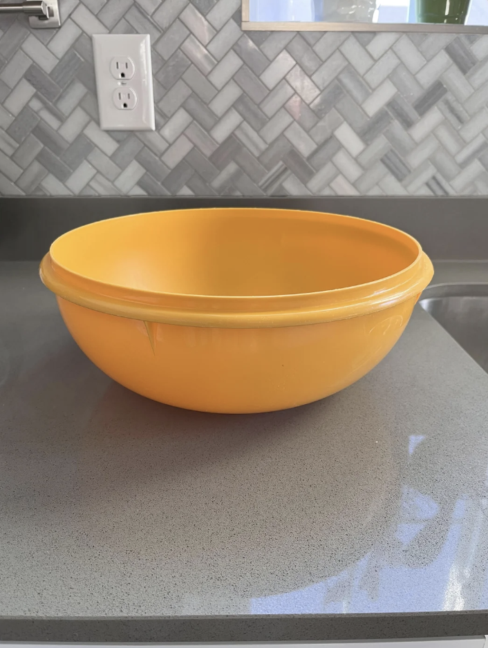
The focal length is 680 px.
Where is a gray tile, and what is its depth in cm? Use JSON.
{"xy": [251, 54], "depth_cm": 83.6}
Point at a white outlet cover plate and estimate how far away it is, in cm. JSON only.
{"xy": [135, 83], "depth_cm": 83.2}
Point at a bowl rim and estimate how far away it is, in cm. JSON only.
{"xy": [244, 303], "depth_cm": 48.3}
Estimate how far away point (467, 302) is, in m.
0.86
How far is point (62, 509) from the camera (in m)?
0.49
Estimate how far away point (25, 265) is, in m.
0.90
